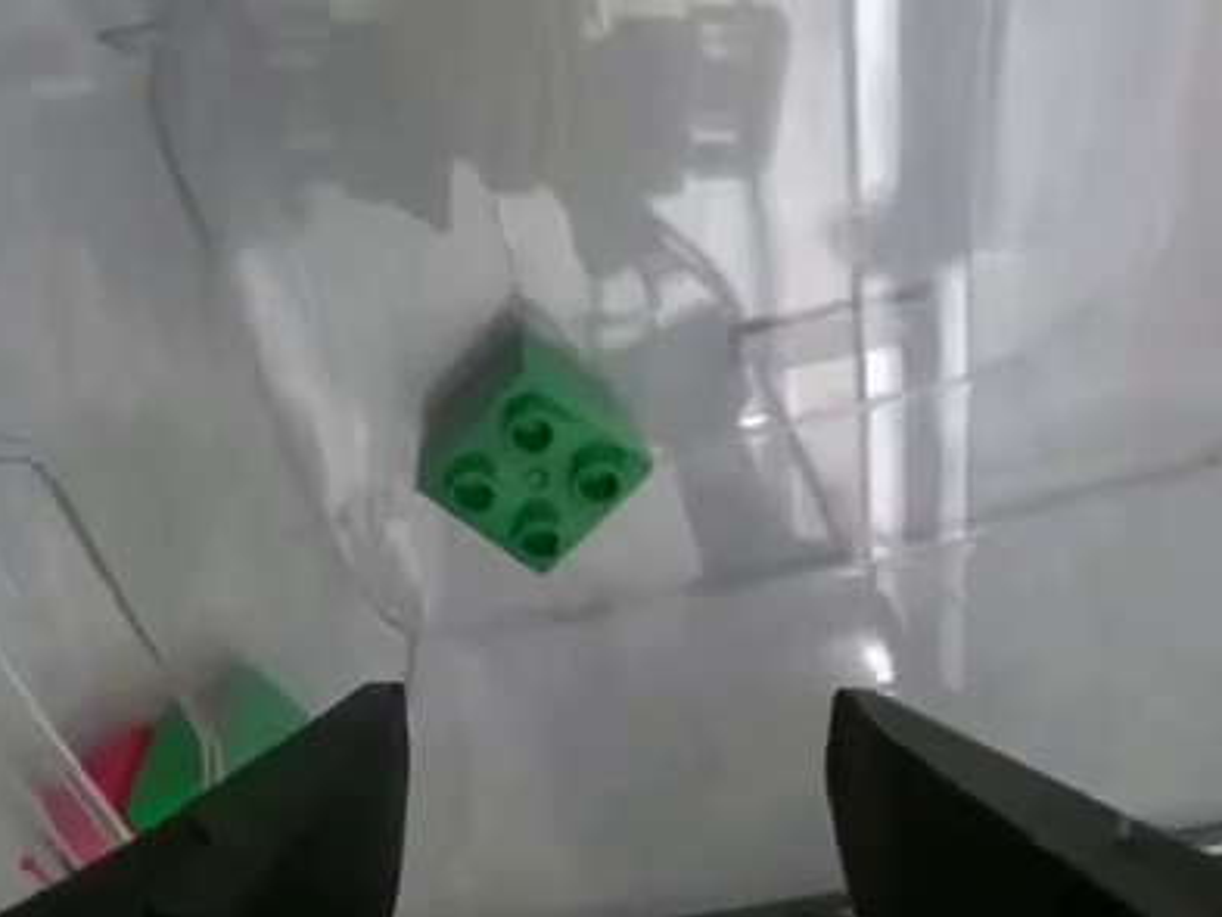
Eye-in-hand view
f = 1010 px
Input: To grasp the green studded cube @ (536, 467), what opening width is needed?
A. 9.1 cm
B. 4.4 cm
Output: B. 4.4 cm
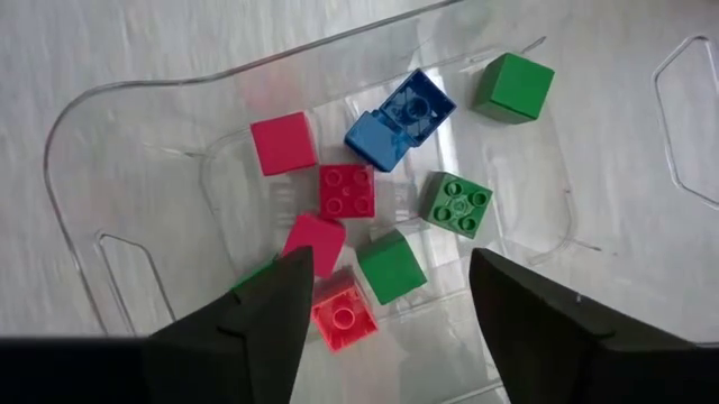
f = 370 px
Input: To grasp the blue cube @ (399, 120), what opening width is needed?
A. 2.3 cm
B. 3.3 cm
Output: B. 3.3 cm
